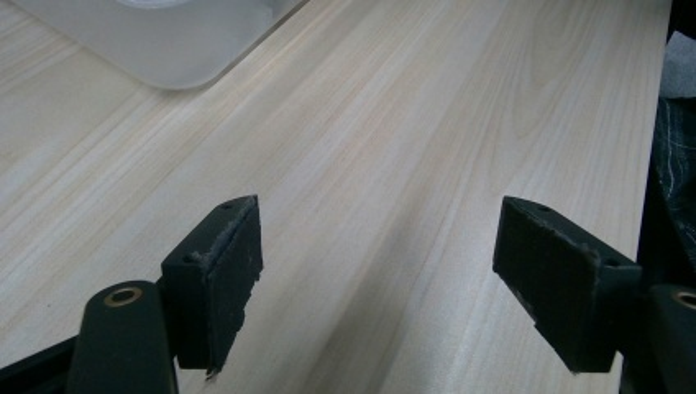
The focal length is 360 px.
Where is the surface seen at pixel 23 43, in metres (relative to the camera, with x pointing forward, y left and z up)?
(0.157, 0.144, 0.068)

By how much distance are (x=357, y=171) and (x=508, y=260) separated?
80 millimetres

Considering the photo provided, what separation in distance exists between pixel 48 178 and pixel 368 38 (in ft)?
0.52

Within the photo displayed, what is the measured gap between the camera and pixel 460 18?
0.702 ft

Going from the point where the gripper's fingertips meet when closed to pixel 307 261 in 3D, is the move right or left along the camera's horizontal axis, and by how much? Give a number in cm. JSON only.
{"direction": "left", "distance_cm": 2.5}

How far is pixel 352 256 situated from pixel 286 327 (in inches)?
1.40

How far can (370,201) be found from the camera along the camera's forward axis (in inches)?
5.98

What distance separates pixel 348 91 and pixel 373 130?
25 mm

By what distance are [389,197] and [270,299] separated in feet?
0.21

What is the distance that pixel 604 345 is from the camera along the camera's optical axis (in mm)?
68

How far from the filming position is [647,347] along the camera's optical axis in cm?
6.1

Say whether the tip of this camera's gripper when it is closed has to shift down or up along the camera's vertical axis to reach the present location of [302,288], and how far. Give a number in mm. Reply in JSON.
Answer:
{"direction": "down", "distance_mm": 26}

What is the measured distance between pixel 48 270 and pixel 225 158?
0.07 meters

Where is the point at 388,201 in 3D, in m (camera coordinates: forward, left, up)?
(0.153, -0.017, -0.002)

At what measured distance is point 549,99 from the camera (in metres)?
0.20

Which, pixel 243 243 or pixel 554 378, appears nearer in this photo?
pixel 243 243

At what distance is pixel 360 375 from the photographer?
0.12 meters

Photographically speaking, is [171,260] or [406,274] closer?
[171,260]

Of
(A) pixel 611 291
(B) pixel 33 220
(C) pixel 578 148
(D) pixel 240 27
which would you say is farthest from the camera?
(C) pixel 578 148

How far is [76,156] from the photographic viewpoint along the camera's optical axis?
5.48 inches

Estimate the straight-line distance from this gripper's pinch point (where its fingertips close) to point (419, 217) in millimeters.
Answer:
44

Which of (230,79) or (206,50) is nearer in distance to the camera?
(206,50)

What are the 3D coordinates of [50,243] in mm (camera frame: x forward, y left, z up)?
(124, 105, -16)

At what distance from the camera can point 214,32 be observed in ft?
0.45

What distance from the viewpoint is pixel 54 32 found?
0.534ft

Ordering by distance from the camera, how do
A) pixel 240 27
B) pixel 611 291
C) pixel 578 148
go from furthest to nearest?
pixel 578 148
pixel 240 27
pixel 611 291

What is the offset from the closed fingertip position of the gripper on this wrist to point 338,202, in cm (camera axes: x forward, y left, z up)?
(3.6, 1.3, 0.5)
